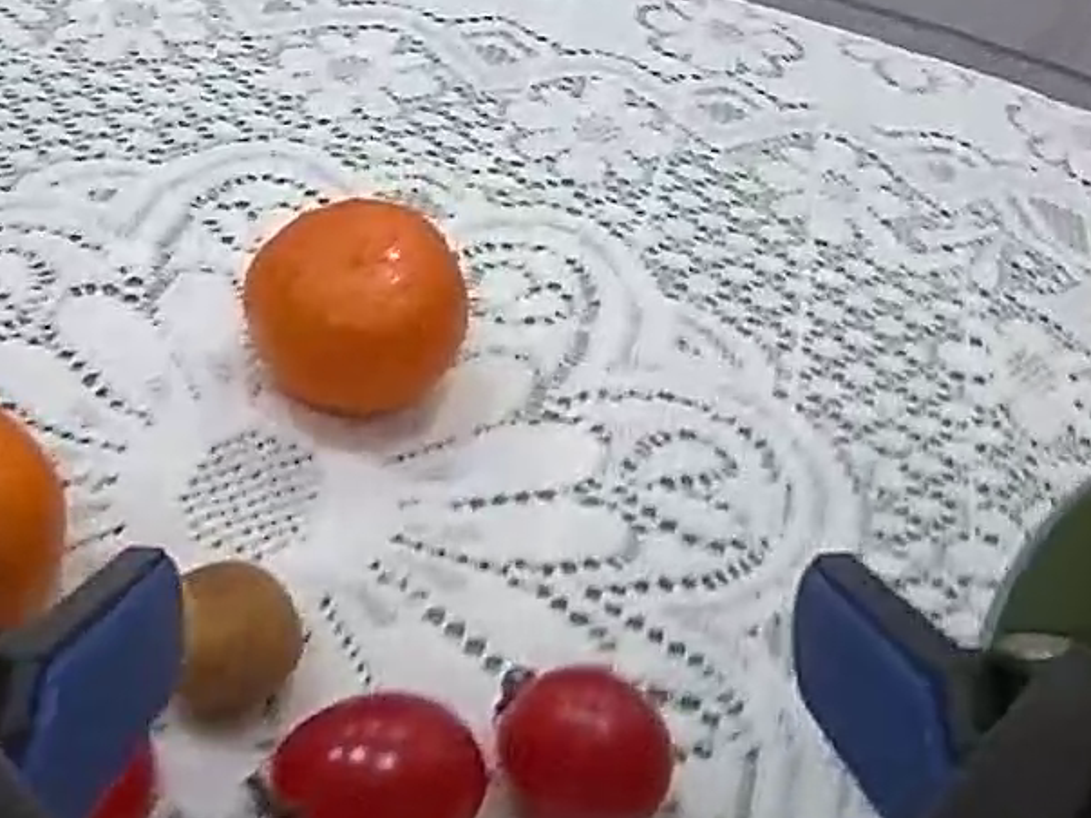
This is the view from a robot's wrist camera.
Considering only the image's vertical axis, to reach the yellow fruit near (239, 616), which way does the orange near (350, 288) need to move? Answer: down
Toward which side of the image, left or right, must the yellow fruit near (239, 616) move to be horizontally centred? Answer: right
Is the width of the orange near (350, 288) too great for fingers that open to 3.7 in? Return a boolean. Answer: False
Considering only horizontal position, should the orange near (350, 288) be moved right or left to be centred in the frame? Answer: right
